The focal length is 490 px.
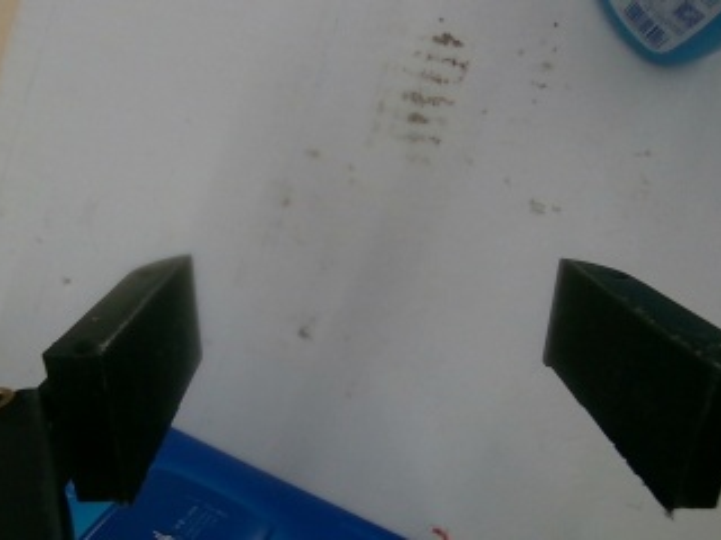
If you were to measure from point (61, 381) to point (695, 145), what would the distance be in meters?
0.298

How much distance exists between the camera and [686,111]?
26.0 centimetres

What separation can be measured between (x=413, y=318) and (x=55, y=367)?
220 millimetres

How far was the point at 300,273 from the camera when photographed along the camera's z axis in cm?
27.8

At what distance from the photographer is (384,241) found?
0.274m

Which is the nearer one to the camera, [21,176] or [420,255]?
[420,255]

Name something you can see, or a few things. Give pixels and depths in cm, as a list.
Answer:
- brown smudges (433, 91): 27.1 cm

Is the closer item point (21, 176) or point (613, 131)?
point (613, 131)

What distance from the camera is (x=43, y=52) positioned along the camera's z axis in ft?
0.964

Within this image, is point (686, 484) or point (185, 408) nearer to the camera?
point (686, 484)

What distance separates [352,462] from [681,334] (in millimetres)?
230

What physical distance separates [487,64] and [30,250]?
296 millimetres

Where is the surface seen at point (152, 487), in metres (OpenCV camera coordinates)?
(-0.096, 0.101, 0.219)

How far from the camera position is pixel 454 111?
0.887ft

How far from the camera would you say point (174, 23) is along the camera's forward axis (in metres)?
0.285

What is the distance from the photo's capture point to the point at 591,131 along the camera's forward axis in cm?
26.4

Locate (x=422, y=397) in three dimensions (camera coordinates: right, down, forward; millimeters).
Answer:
(33, 70, 272)

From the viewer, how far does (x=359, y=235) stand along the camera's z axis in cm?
27.5
